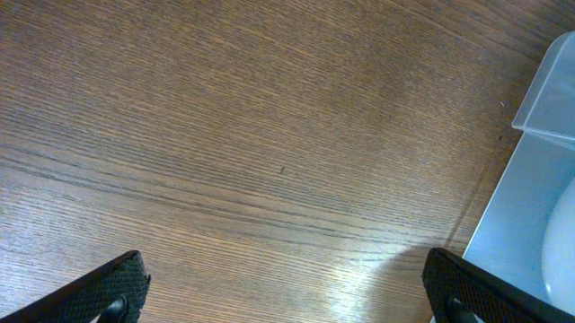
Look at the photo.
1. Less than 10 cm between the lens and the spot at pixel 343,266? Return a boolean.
false
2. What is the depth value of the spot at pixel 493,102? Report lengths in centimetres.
20.4
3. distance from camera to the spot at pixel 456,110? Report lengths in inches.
7.9
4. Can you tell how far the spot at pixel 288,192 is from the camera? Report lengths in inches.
7.8
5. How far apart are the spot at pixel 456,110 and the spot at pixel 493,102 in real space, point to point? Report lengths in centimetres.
2.9
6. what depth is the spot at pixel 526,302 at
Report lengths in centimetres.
6.0
